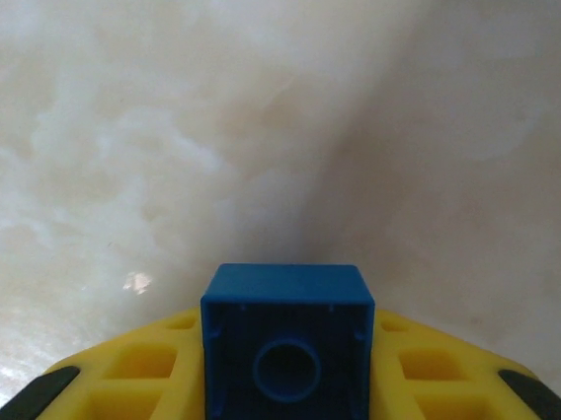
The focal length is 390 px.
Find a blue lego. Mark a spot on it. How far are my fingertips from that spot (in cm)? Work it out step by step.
Where the fingertips would meet: at (287, 328), depth ≈ 9.4 cm
Blue lego: at (288, 326), depth ≈ 7.4 cm
Forward = object depth − fingertip depth = 7.4 − 9.4 = -2.0 cm
Right of the fingertips ≈ 0.0 cm
Down from the fingertips ≈ -0.7 cm
Distance = √(forward² + right² + down²) = √((-2.0)² + 0.0² + (-0.7)²) = 2.1 cm
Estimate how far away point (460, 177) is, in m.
0.100
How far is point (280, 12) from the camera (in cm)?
9.5
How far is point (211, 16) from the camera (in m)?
0.096
